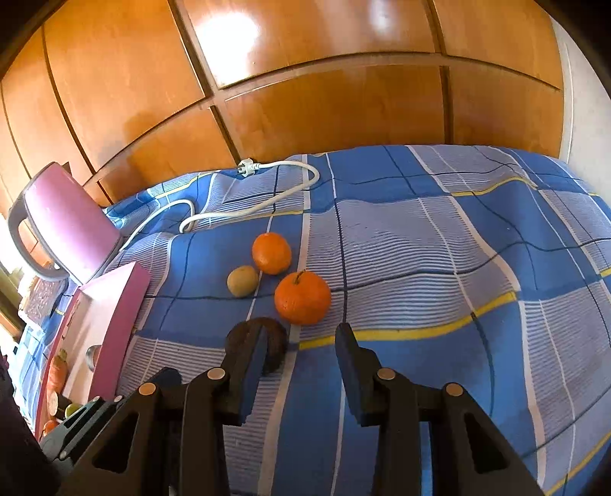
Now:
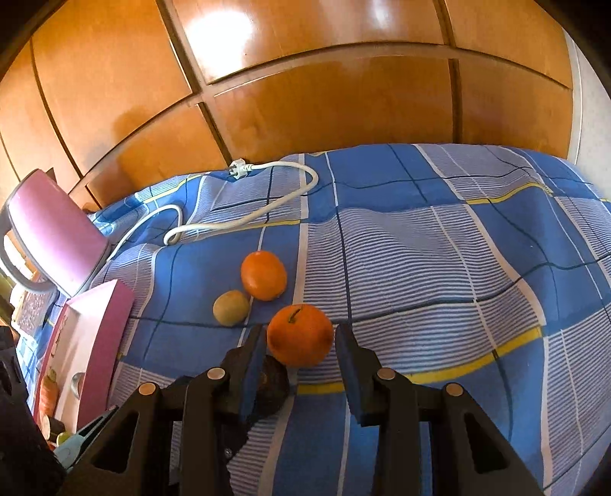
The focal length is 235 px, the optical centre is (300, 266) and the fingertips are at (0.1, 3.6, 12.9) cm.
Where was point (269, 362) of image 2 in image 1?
[273, 328]
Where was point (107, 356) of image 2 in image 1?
[122, 331]
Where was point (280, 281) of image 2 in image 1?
[285, 257]
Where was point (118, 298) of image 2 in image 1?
[135, 279]
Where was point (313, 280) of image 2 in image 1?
[314, 258]
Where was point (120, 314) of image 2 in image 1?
[137, 293]
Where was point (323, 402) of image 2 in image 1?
[323, 354]
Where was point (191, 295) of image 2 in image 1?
[205, 274]
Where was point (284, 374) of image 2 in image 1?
[286, 336]
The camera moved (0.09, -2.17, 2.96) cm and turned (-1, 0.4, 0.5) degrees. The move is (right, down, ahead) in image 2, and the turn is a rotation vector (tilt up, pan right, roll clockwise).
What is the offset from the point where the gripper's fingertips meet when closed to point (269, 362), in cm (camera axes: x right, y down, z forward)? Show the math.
Same point in image 1: (273, 328)
Lens distortion: too large to triangulate
Depth ≈ 12.6 cm
Right of the camera ≈ -1.8 cm
Down from the camera ≈ 5.5 cm
Offset = (right, down, depth) - fingertips = (-1.8, 5.5, 12.6) - (0.1, 3.6, 12.9) = (-1.9, 1.9, -0.3) cm
Would closing now pinch that exact spot? maybe
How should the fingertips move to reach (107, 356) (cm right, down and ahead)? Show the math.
Same point in image 1: (122, 331)
Lens distortion: too large to triangulate
Depth ≈ 15.5 cm
Right of the camera ≈ -18.4 cm
Down from the camera ≈ 8.7 cm
Offset = (right, down, depth) - fingertips = (-18.4, 8.7, 15.5) - (0.1, 3.6, 12.9) = (-18.5, 5.1, 2.6) cm
Would closing now pinch that exact spot? no
